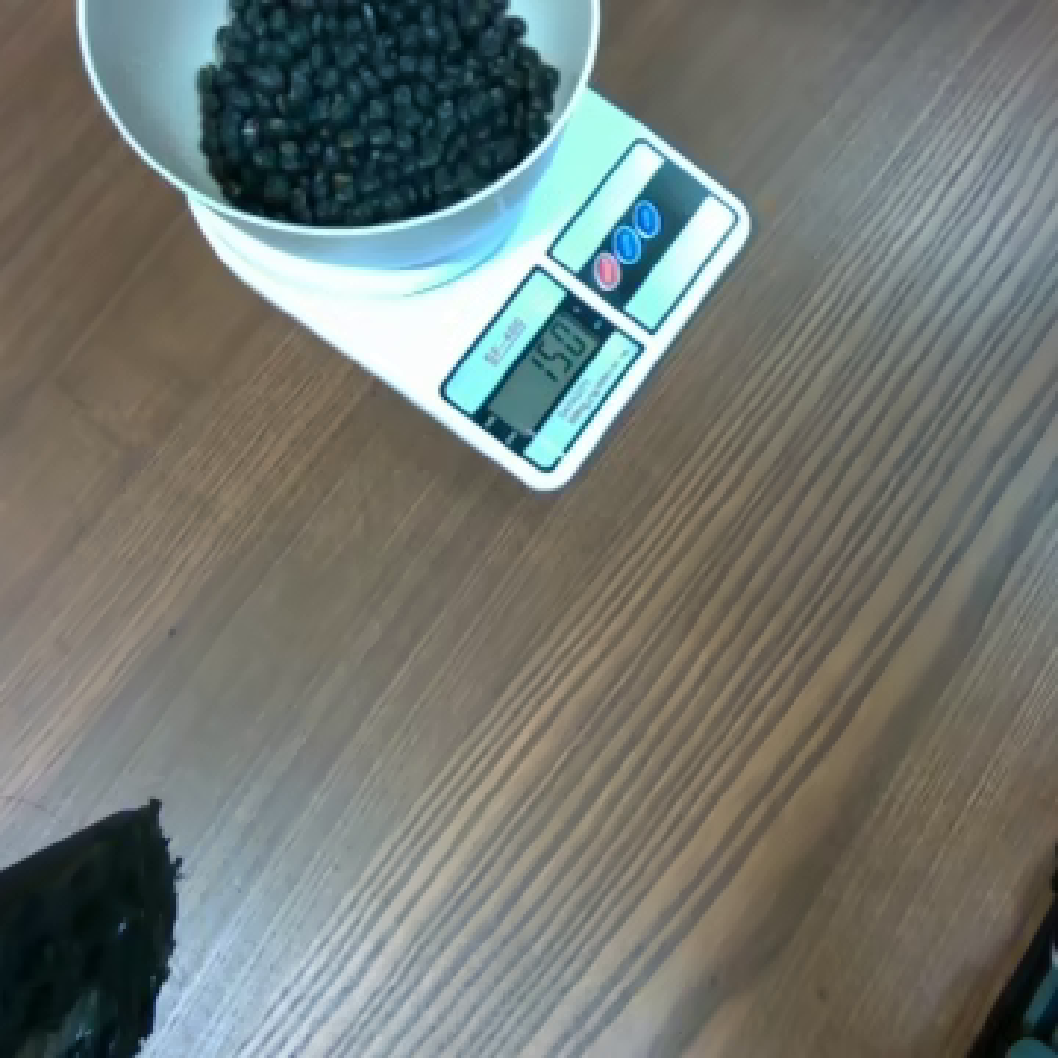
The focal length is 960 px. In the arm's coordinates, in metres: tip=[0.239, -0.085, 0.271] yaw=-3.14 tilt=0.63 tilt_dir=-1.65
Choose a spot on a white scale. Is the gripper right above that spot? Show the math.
White scale: pixel (521, 351)
Where the gripper would land: (589, 737)
Gap right in the picture ≈ -0.031 m
Gap up in the picture ≈ 0.151 m
Picture right, in the arm's axes = (cos(yaw), sin(yaw)) = (cos(-3.14), sin(-3.14)) = (-1.000, -0.002)
Picture up, in the arm's axes = (-sin(yaw), cos(yaw)) = (0.002, -1.000)
Move = gap right × picture right + gap up × picture up = -0.031 × (-1.000, -0.002) + 0.151 × (0.002, -1.000) = (0.031, -0.151) m
New position = tip + move = (0.239, -0.085) + (0.031, -0.151) = (0.270, -0.236) m
Length of the move = √(0.031² + (-0.151)²) = 0.154 m
Lined up (within 0.02 m)? 0.154 ≥ 0.02, so no
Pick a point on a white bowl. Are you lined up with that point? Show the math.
White bowl: pixel (148, 98)
Where the gripper would land: (589, 737)
Gap right in the picture ≈ -0.157 m
Gap up in the picture ≈ 0.215 m
Picture right, in the arm's axes = (cos(yaw), sin(yaw)) = (cos(-3.14), sin(-3.14)) = (-1.000, -0.002)
Picture up, in the arm's axes = (-sin(yaw), cos(yaw)) = (0.002, -1.000)
Move = gap right × picture right + gap up × picture up = -0.157 × (-1.000, -0.002) + 0.215 × (0.002, -1.000) = (0.157, -0.215) m
New position = tip + move = (0.239, -0.085) + (0.157, -0.215) = (0.396, -0.300) m
Length of the move = √(0.157² + (-0.215)²) = 0.266 m
Lined up (within 0.02 m)? 0.266 ≥ 0.02, so no
